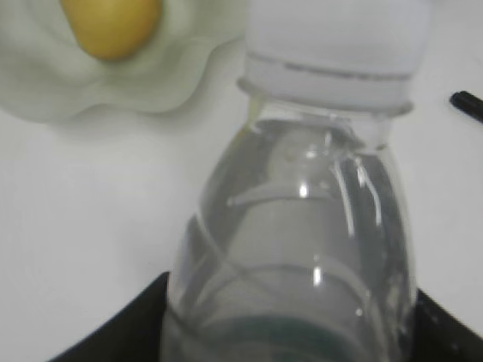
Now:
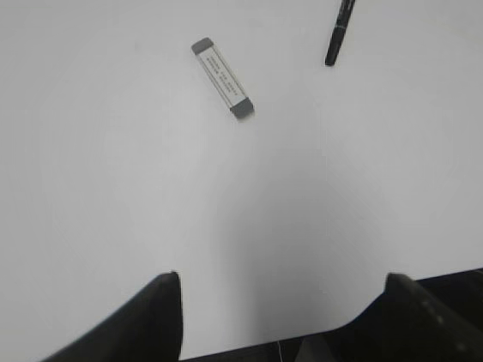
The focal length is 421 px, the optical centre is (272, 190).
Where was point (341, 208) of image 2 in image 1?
out of view
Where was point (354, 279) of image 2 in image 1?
out of view
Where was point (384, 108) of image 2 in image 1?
hidden
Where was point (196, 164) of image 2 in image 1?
out of view
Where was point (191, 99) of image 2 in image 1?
out of view
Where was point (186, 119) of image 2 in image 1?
out of view
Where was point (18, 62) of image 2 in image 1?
out of view
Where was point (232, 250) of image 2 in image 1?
out of view
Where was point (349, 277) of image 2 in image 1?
out of view
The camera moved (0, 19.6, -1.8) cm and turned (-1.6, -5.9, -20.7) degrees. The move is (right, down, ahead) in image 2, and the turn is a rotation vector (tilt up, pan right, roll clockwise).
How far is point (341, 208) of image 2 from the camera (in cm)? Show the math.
In image 1: out of view, so can't triangulate
Depth by eye ~ 31.2 cm
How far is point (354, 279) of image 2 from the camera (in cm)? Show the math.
In image 1: out of view, so can't triangulate
Depth by eye ~ 31.3 cm
